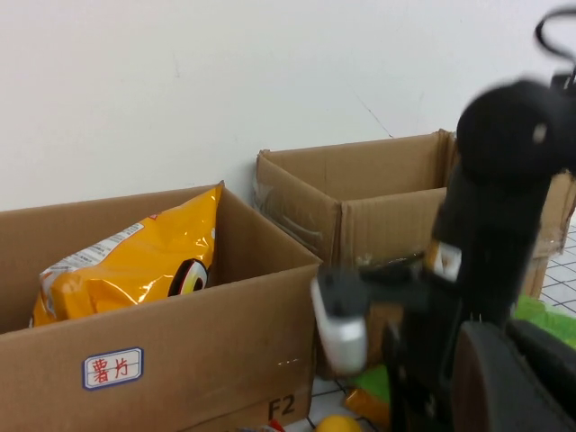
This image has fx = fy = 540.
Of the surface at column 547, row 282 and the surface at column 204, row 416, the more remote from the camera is the surface at column 547, row 282.
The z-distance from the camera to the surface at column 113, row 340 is 0.349 m.
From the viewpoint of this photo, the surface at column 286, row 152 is 0.603 m away.
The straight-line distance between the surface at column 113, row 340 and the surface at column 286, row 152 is 0.317 m.
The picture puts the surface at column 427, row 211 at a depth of 0.494 m.
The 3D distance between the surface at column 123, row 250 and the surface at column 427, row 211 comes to 0.271 m.
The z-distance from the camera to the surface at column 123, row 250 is 0.468 m.
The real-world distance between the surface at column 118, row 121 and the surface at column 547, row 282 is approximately 0.603 m.
